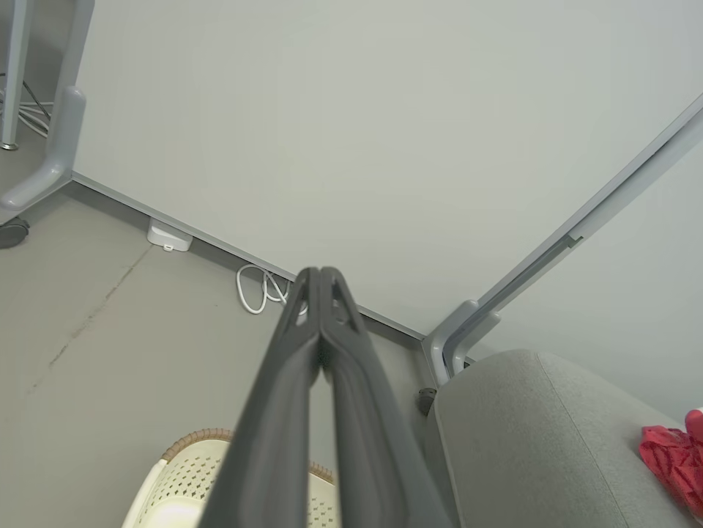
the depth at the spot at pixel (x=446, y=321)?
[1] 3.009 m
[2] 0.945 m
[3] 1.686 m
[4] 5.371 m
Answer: [2] 0.945 m
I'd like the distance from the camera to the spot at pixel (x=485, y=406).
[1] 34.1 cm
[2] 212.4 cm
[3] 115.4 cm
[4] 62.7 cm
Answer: [4] 62.7 cm
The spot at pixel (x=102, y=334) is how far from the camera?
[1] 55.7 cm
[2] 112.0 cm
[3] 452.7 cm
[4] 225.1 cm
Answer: [1] 55.7 cm
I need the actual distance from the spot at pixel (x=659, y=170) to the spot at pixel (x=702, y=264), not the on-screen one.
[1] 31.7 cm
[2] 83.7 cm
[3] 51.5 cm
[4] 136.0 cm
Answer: [1] 31.7 cm
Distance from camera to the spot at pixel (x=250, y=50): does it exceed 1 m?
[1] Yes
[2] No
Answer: [2] No
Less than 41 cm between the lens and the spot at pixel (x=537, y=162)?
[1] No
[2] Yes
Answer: [1] No
